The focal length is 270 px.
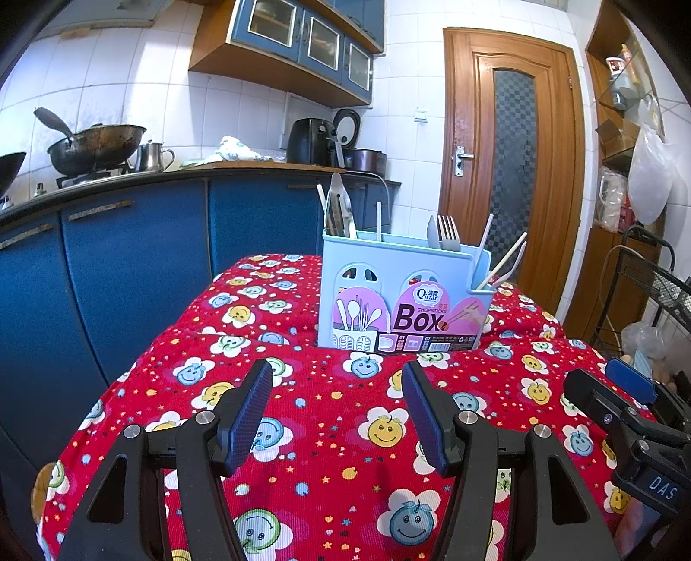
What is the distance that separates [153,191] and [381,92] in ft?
5.143

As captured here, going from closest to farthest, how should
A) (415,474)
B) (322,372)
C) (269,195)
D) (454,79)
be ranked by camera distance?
(415,474), (322,372), (269,195), (454,79)

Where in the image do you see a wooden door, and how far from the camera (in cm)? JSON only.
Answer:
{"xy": [514, 164], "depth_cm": 110.4}

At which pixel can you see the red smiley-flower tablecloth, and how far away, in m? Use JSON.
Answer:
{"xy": [328, 423], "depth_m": 0.178}

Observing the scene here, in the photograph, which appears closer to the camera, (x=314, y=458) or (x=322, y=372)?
(x=314, y=458)

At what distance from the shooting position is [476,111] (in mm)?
1089

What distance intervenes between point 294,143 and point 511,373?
1.317 m

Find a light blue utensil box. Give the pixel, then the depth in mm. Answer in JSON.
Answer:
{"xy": [404, 298], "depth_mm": 241}

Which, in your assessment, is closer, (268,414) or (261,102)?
(268,414)

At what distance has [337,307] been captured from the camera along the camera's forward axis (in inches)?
9.80

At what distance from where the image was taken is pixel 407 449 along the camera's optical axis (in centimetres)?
15.7

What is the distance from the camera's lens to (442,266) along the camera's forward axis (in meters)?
0.235

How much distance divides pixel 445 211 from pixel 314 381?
4.796ft

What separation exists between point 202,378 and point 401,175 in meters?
1.614

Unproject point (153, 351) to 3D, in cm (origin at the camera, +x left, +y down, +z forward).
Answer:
(18.8, 5.7, 21.8)

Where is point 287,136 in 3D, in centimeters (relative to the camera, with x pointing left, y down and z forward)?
(29.9, -92.0, 132.8)

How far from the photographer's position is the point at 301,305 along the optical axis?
13.60 inches

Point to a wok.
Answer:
(95, 147)

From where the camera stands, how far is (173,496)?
0.331ft

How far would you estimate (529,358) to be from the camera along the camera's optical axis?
246mm

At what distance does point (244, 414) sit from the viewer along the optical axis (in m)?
0.078
